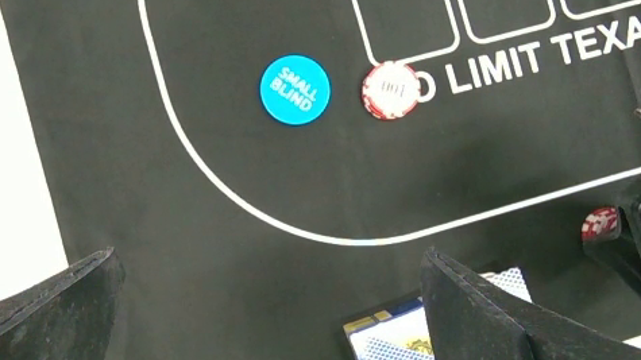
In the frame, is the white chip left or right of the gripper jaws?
right
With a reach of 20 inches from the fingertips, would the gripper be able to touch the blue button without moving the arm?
yes
